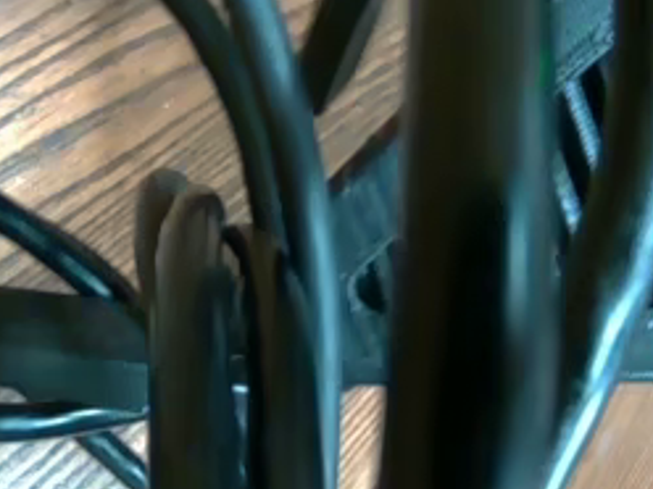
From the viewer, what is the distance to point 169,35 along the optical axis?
7.93 inches

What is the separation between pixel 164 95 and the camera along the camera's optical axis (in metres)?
0.20

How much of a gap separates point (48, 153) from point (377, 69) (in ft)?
0.35

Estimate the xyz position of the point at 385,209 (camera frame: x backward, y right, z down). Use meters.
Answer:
(-0.107, 0.007, -0.004)

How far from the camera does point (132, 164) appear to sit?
0.19 m

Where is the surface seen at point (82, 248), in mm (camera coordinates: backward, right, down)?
(-174, -50, 1)

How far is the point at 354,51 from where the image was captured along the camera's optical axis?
0.23 meters

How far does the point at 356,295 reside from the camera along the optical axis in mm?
107

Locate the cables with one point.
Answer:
(235,458)

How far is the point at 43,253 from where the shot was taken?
17.0 cm

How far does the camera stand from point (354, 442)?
24.0cm

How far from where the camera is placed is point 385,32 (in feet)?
0.83

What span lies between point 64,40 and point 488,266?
15.4 cm
